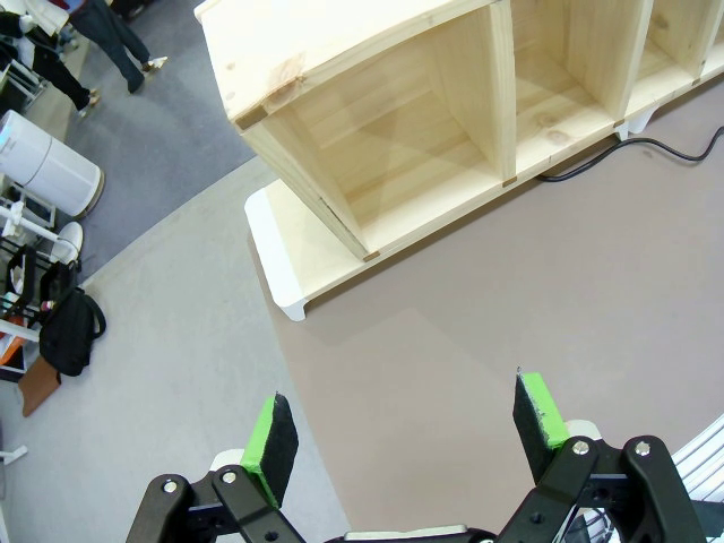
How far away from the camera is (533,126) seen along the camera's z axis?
46.6cm

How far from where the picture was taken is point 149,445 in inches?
59.03

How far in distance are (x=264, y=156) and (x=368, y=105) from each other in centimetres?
27.4

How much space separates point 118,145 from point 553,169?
258.6 centimetres

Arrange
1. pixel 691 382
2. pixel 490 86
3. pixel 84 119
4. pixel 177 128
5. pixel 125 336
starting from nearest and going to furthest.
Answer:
pixel 490 86
pixel 691 382
pixel 125 336
pixel 177 128
pixel 84 119

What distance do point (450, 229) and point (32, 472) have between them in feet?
9.045

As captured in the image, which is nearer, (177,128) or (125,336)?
(125,336)

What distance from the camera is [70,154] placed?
1.896m

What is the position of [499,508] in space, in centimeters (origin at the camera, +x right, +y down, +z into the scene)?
(16.2, 27.2, 41.2)

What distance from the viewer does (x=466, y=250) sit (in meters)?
0.517

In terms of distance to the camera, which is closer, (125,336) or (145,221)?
(125,336)

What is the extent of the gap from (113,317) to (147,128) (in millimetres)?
1161

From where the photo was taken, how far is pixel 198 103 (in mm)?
2028

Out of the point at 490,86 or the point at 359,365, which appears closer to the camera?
the point at 490,86

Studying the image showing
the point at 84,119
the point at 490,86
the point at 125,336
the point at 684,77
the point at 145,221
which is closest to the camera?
the point at 490,86

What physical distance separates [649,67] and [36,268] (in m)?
2.778

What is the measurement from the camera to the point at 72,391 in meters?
1.745

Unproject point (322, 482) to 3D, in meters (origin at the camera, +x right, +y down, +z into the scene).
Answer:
(-0.120, 0.630, 1.153)

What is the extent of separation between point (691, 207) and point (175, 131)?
2295mm

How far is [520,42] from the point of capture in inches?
19.32

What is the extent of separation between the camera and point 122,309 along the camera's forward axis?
1767mm

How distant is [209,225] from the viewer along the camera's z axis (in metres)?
1.715

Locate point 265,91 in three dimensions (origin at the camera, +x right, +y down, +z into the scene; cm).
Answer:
(-6.2, -12.0, 24.1)
